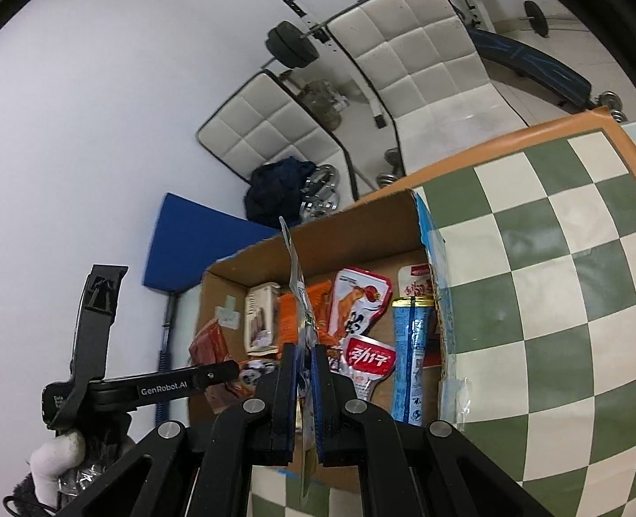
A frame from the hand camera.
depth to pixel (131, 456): 4 cm
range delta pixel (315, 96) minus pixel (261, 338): 122 cm
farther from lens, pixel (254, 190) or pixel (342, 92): Pixel (342, 92)
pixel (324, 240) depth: 31 cm
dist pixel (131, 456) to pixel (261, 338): 34 cm
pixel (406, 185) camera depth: 36 cm
